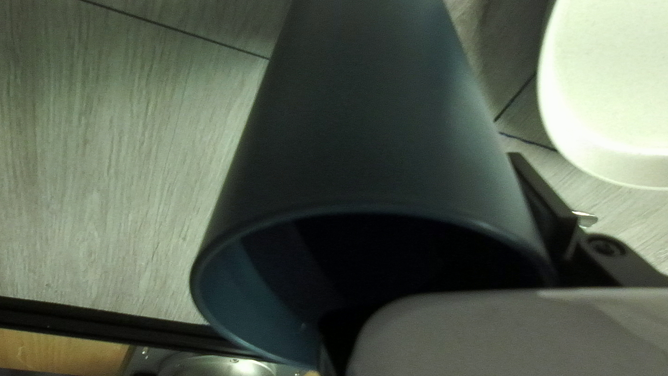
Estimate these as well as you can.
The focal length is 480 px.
So which is further, the spot at column 500, row 277 or the spot at column 123, row 251?
A) the spot at column 123, row 251
B) the spot at column 500, row 277
A) the spot at column 123, row 251

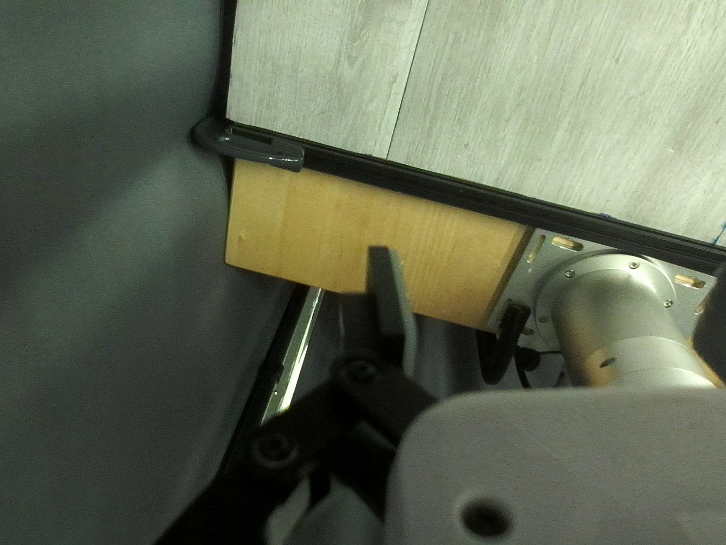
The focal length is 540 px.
So which is further, the spot at column 500, row 195 or the spot at column 436, row 418?
A) the spot at column 500, row 195
B) the spot at column 436, row 418
A) the spot at column 500, row 195

